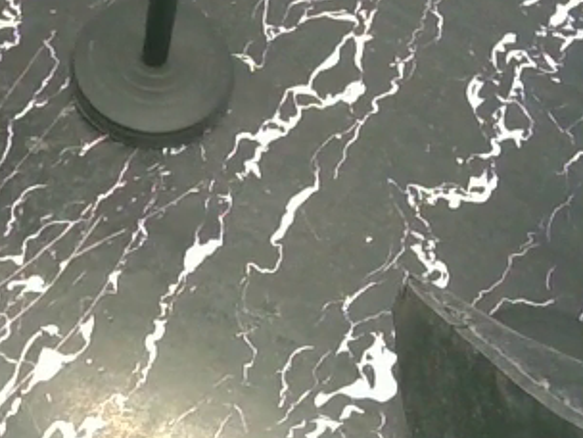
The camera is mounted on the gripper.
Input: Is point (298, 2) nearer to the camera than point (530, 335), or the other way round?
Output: Point (530, 335).
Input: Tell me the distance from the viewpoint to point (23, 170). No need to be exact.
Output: 46 cm.
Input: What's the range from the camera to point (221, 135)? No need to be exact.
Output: 50 cm.
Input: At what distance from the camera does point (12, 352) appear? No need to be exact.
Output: 41 cm.
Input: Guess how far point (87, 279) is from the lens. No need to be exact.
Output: 44 cm.
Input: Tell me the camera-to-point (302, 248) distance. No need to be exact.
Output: 47 cm.
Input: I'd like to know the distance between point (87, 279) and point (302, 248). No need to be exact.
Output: 13 cm.
